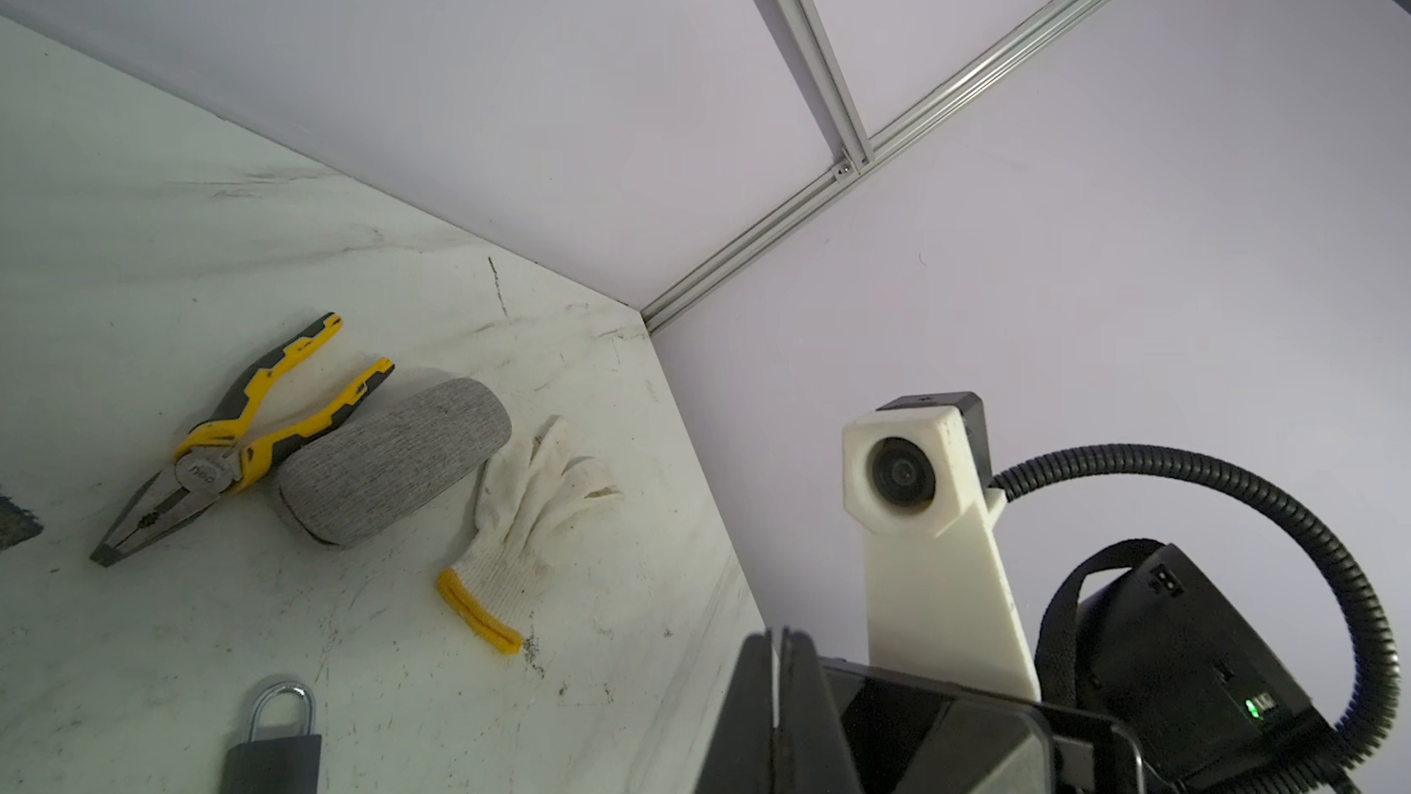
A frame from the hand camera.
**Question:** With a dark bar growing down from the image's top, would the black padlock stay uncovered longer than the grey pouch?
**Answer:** yes

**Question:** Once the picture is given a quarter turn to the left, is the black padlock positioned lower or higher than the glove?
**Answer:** lower

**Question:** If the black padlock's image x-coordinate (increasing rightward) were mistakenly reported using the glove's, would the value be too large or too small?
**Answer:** too large

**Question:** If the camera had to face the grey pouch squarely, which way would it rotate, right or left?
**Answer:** left

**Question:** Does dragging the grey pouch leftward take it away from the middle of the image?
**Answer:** yes

